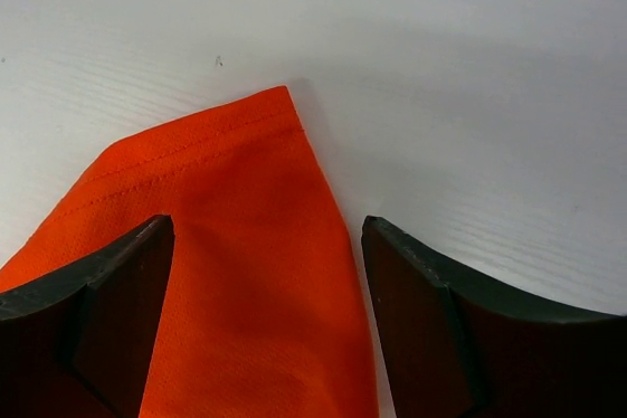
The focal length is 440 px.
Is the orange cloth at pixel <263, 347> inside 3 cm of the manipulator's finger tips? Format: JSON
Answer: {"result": false}
